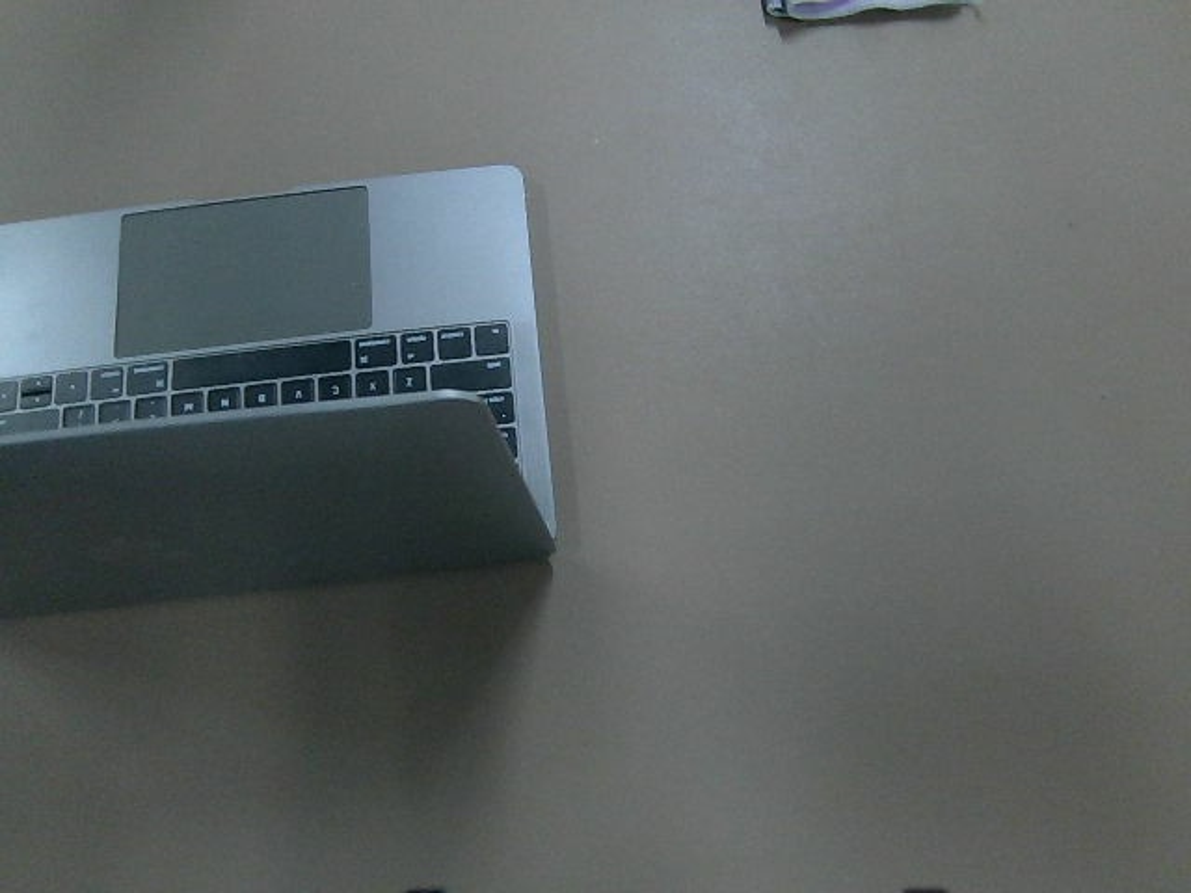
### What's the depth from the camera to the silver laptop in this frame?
roughly 435mm

